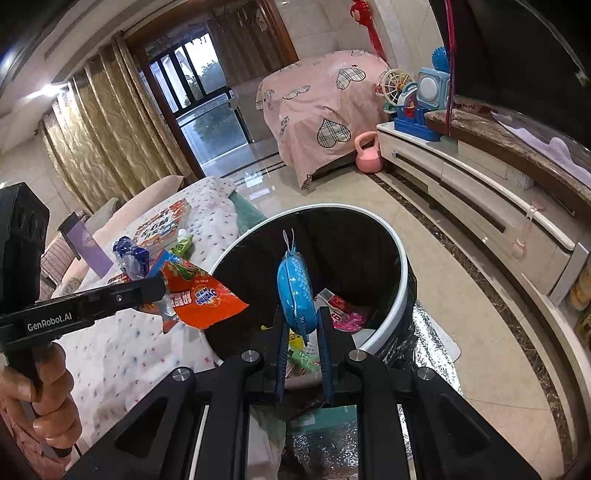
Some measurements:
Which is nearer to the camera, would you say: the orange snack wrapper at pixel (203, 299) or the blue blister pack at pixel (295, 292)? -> blue blister pack
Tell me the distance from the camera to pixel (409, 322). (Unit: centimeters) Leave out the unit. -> 14.7
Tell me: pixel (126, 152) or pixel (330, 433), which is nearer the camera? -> pixel (330, 433)
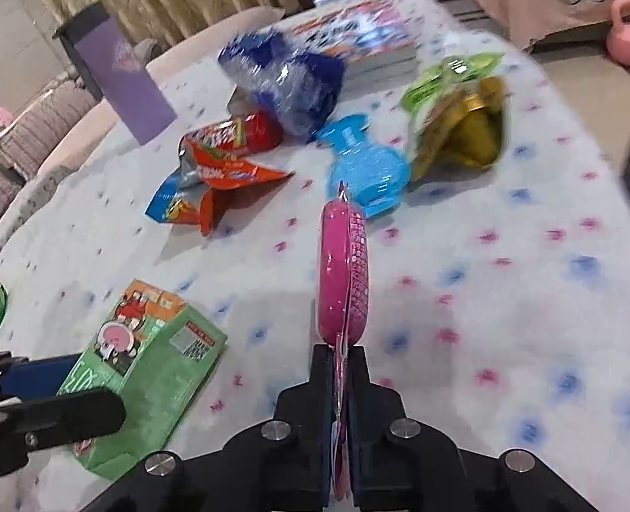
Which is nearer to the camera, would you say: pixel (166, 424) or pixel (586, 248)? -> pixel (586, 248)
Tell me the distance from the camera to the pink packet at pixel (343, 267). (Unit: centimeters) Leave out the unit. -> 11.0
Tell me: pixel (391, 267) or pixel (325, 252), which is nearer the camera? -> pixel (325, 252)
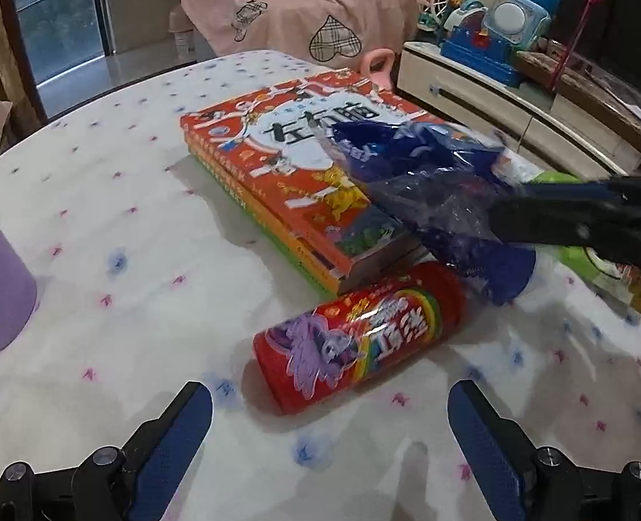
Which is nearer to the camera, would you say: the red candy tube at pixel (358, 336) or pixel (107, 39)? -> red candy tube at pixel (358, 336)
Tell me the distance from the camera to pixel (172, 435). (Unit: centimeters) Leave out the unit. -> 8.2
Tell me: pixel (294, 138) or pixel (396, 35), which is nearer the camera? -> pixel (294, 138)
